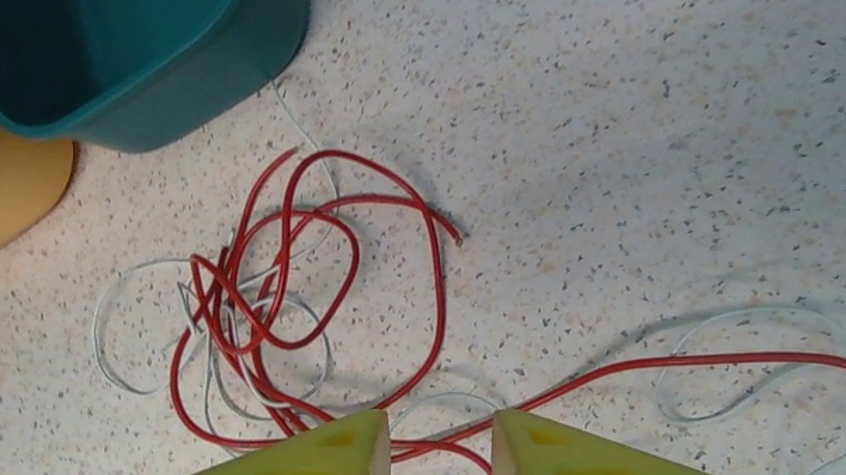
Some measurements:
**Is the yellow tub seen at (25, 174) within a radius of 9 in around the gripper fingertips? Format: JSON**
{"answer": false}

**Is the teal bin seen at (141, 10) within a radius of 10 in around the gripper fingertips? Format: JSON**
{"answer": false}

